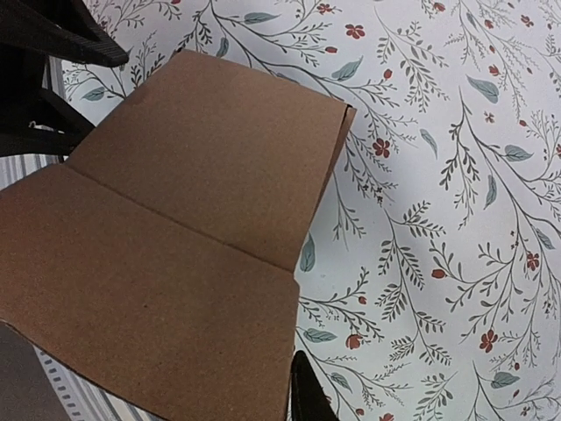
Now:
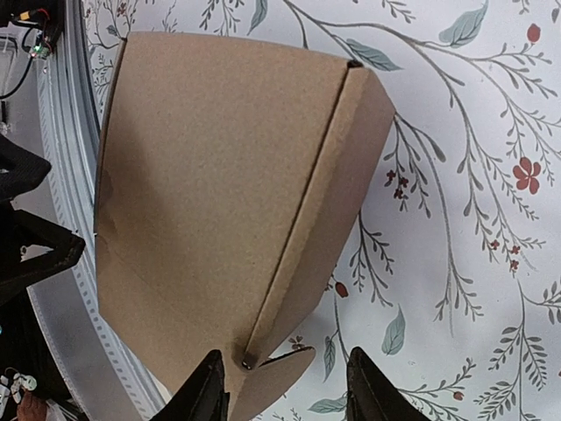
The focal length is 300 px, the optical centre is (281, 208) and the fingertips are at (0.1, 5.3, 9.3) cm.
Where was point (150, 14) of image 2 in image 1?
[131, 35]
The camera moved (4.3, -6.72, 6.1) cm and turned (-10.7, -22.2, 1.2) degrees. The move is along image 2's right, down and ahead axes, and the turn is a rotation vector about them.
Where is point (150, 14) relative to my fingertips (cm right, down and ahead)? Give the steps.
In image 1: (131, 35)
Lens distortion: too large to triangulate
Depth ≈ 18.6 cm
Right of the camera ≈ -10.4 cm
Down from the camera ≈ -15.3 cm
From the fingertips = (right, down, depth) - fingertips = (-10.4, -15.3, 18.6) - (0.1, 5.3, 9.3) = (-10.5, -20.6, 9.3) cm
Would closing now pinch that exact spot? no
